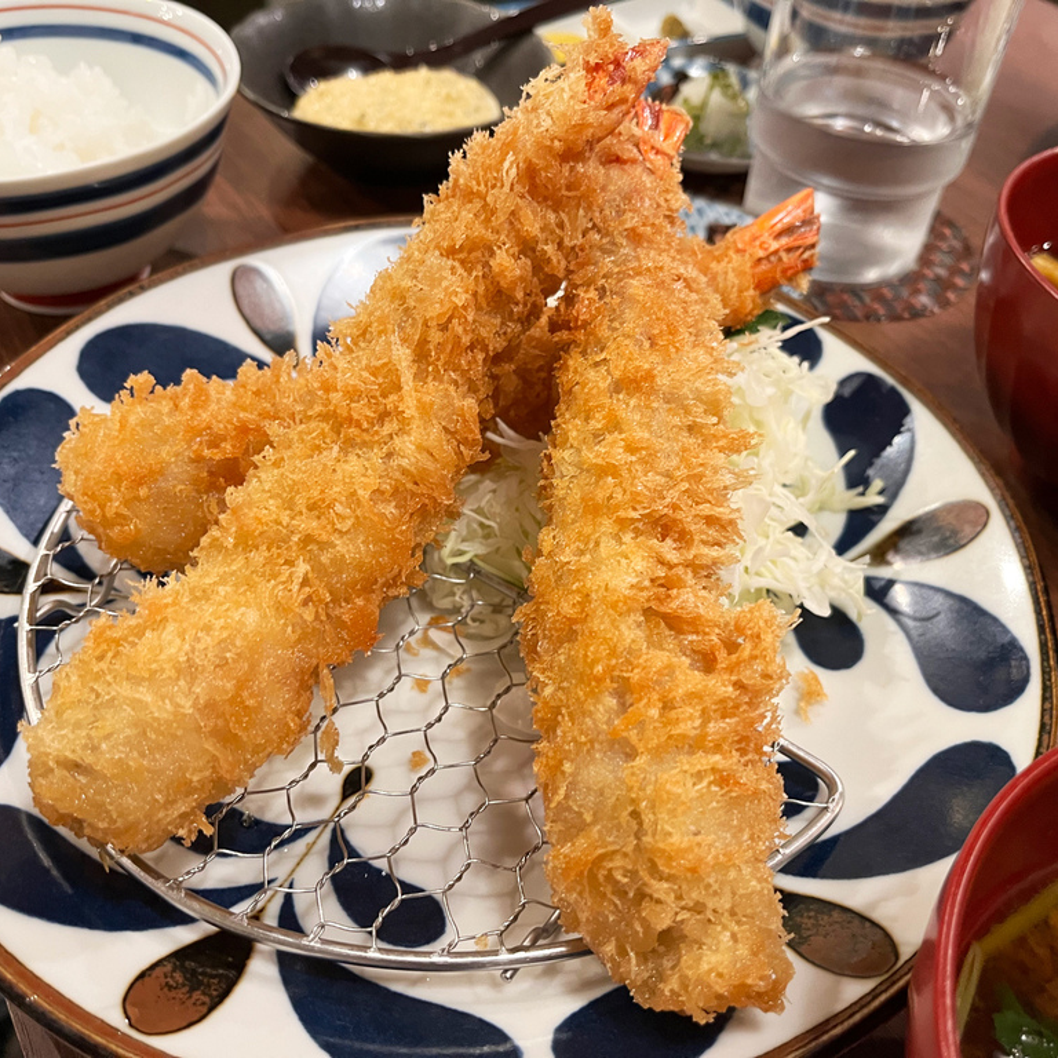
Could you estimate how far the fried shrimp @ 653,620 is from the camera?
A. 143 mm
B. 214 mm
B
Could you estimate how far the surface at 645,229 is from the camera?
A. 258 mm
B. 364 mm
A
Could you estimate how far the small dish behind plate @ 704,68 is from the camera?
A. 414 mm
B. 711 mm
A
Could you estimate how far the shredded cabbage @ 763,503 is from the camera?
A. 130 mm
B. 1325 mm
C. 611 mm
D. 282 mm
D
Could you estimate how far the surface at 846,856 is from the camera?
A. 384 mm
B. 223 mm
B
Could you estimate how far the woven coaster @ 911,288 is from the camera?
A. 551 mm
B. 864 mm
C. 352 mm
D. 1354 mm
C
